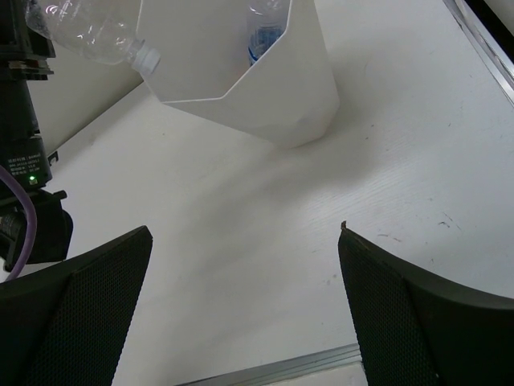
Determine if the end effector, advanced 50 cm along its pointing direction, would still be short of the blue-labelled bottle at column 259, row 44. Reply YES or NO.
NO.
